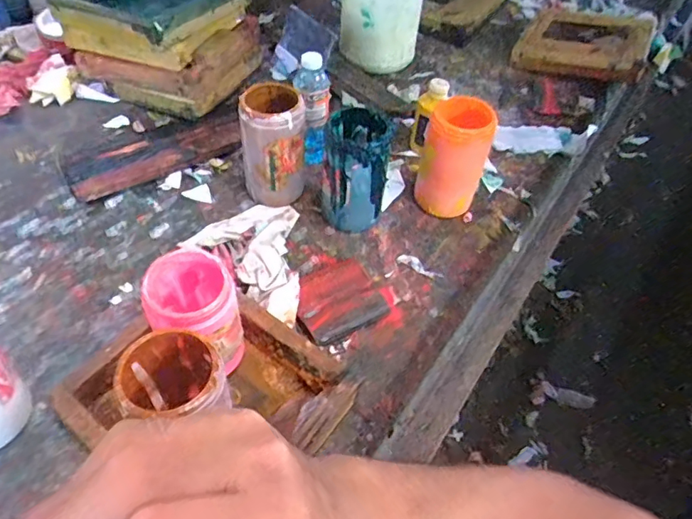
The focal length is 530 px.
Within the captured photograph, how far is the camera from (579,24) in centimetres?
122.5

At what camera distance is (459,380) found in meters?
0.679

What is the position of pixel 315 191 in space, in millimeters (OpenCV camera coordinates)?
(-50, -112, 875)

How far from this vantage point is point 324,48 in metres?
1.068

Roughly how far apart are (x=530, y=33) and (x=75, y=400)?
126.8 centimetres

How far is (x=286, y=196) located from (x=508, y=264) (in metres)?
0.364

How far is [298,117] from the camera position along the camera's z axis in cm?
76.8

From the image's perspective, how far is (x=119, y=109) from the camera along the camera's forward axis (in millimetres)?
1010

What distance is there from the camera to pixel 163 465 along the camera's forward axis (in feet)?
0.616

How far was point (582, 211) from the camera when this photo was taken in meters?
2.275

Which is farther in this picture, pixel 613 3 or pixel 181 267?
pixel 613 3

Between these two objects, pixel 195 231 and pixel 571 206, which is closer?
pixel 195 231

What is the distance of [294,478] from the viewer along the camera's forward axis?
205 mm

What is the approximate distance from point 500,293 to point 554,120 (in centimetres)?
46.9

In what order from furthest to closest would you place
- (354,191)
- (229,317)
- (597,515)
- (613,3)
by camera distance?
(613,3)
(354,191)
(229,317)
(597,515)

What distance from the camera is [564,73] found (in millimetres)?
1162

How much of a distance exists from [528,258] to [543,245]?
0.068 meters

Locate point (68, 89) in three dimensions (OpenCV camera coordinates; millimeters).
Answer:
(-530, -324, 1015)

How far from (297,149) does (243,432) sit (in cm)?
63.1

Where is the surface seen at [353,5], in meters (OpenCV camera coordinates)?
(0.015, -0.517, 1.079)

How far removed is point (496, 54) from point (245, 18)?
570 millimetres

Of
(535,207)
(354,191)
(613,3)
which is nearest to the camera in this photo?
(354,191)
